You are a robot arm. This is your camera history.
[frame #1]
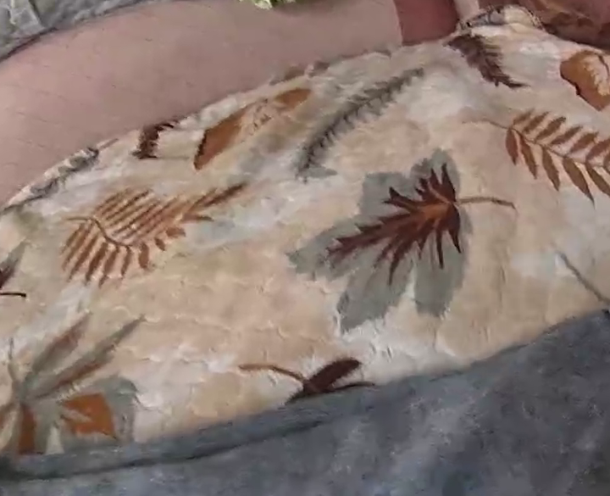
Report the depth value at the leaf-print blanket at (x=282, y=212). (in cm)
38.0 cm

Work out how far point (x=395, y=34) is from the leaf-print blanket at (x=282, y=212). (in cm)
41.6 cm

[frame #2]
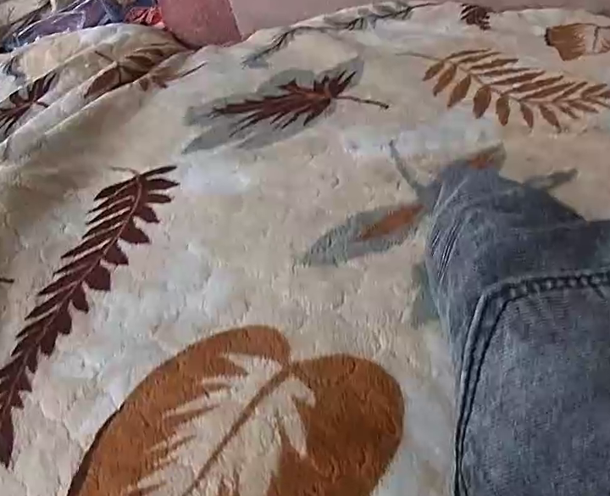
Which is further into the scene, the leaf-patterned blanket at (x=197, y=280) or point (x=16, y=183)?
point (x=16, y=183)

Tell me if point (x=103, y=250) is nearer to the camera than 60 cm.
yes

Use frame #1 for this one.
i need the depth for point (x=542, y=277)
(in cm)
27.2 cm

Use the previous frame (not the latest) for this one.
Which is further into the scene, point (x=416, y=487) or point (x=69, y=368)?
point (x=69, y=368)

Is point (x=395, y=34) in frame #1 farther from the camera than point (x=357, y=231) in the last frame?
yes

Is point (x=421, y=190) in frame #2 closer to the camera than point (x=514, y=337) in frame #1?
no

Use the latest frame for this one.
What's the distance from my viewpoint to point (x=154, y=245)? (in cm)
29.0 cm

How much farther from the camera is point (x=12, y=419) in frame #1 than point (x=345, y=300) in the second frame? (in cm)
4.9 cm

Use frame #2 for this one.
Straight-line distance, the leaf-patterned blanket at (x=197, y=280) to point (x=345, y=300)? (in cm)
7.9 cm

